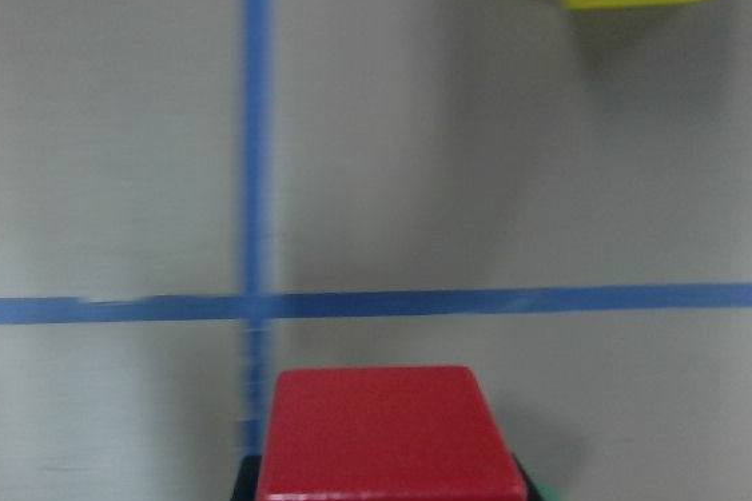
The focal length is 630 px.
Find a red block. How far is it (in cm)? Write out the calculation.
Position in the image: (392, 482)
Opposite edges: (261, 475), (518, 475)
Span in pixels = 518 - 261 = 257 px
Physical span ~ 5.2 cm
Distance from the camera = focal length * physical span / span in pixels = 630 * 5.2 / 257 = 12.7 cm
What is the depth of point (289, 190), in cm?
23.5
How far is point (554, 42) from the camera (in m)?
0.22
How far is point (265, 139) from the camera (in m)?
0.23
